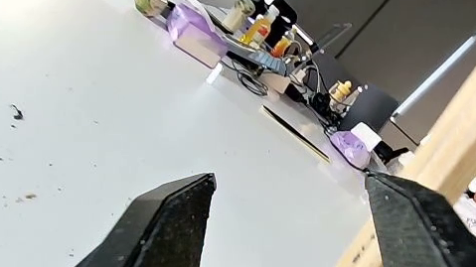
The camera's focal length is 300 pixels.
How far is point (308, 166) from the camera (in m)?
0.605
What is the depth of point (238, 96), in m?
0.626
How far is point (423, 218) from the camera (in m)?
0.067
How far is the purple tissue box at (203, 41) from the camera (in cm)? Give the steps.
True size ≈ 13.1 cm
Opposite edges: (169, 16), (223, 56)
Size in pixels = √((223 - 169)² + (56 - 16)²) = 67 px
Depth = focal length × true size / size in pixels = 300 × 13.1 / 67 = 58.7 cm
